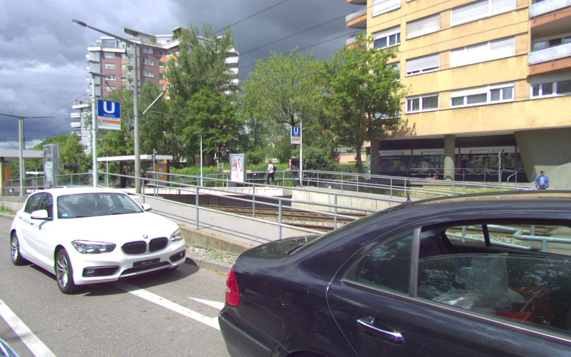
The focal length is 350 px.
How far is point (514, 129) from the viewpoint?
22.5 m

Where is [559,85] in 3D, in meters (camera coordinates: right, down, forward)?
(16.02, -5.30, 20.56)

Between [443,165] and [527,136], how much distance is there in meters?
7.03

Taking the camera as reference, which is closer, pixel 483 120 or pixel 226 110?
pixel 483 120

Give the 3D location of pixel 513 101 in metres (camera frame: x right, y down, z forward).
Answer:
(14.30, -4.68, 22.02)

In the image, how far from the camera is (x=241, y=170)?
22.6 metres

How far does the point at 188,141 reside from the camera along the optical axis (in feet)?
161

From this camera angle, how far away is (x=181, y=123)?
53.6m

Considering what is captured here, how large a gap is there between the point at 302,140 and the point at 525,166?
57.1 feet

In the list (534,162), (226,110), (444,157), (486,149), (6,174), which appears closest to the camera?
(6,174)

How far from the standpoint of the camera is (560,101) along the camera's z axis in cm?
2044

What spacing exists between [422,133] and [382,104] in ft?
16.7

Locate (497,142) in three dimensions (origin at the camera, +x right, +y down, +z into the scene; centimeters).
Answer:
(1577, -259, 2605)

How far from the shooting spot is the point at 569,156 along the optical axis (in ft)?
69.6

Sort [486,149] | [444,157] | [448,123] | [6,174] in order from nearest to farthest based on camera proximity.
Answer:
[6,174] < [448,123] < [486,149] < [444,157]

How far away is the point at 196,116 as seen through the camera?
52489mm

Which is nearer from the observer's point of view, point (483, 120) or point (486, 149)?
point (483, 120)

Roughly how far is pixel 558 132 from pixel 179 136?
46.2m

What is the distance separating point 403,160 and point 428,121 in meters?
5.87

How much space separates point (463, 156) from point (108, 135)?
61.9 m

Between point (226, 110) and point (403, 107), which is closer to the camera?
point (403, 107)

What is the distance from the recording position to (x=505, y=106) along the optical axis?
73.2 feet

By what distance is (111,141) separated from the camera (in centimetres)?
5484
